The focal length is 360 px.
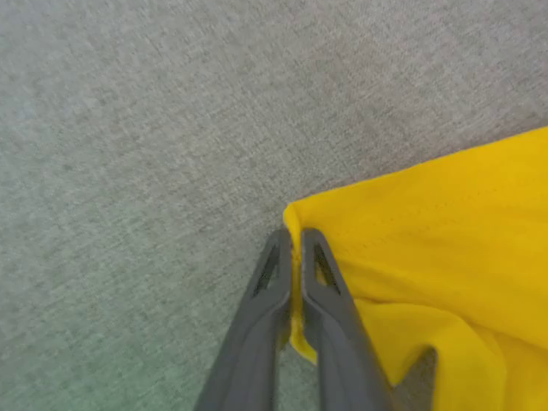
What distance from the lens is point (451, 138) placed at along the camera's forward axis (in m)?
0.109

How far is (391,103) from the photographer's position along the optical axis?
111 mm

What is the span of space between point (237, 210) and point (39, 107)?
66 millimetres

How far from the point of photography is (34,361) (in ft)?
0.325

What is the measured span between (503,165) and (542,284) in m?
0.036

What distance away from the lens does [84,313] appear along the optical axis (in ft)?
0.331

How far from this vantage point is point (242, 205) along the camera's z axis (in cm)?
10.5

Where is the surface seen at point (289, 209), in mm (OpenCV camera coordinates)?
(4, 1, 105)

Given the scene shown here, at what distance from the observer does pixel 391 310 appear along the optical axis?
0.318 ft

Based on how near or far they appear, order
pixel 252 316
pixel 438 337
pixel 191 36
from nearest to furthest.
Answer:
pixel 252 316 → pixel 438 337 → pixel 191 36

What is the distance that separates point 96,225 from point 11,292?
1.06 inches

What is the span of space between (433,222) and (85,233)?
97 mm

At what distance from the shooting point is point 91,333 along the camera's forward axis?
10.0 cm

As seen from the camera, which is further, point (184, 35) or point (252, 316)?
point (184, 35)

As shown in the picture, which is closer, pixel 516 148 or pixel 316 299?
pixel 316 299

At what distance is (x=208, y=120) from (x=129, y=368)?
0.070m

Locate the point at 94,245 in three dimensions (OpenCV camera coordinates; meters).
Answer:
(-0.048, 0.011, 0.104)

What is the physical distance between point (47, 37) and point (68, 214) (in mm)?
57

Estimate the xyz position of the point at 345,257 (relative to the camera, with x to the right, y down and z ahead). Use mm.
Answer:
(20, 14, 101)

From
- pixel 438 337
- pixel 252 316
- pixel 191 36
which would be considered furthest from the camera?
pixel 191 36

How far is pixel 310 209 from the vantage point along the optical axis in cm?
10.4

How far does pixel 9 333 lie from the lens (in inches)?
3.95
